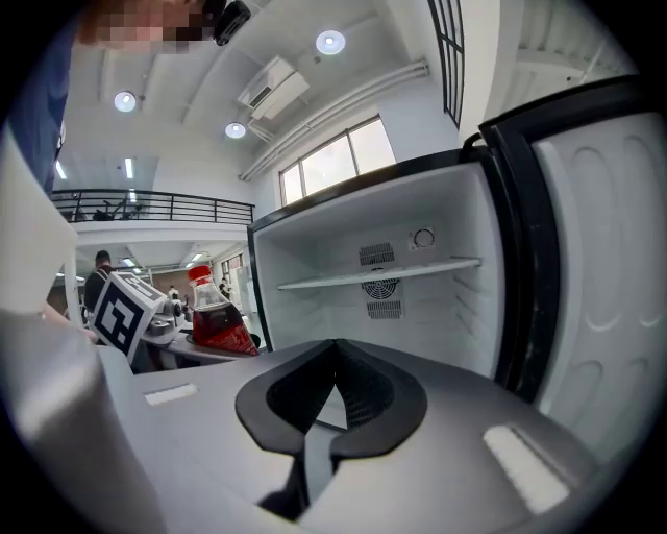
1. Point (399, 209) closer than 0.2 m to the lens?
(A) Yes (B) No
(B) No
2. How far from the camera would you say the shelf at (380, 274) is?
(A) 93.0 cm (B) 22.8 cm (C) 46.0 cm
(B) 22.8 cm
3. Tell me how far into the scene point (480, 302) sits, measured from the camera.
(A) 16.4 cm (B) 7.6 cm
(A) 16.4 cm
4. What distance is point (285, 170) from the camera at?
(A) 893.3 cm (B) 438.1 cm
(B) 438.1 cm
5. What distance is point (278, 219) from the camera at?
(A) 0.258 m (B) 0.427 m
(A) 0.258 m
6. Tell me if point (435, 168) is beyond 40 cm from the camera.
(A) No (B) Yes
(A) No
